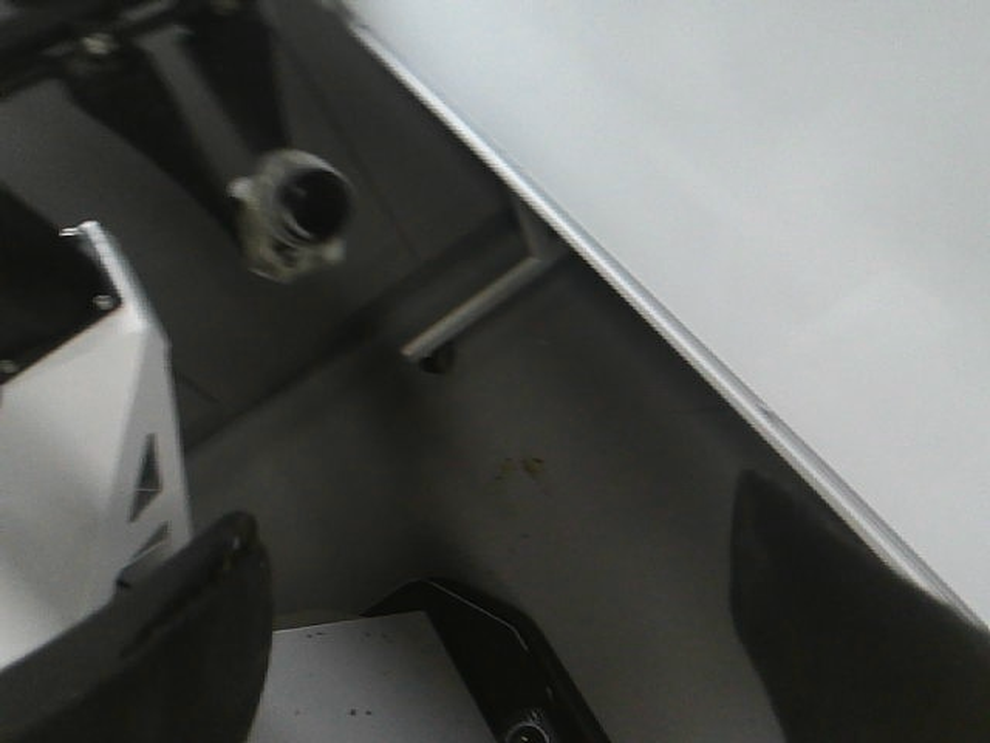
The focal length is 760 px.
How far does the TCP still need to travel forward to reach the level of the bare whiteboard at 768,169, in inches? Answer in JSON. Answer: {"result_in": 11.7}
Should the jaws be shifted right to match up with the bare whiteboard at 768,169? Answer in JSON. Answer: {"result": true}
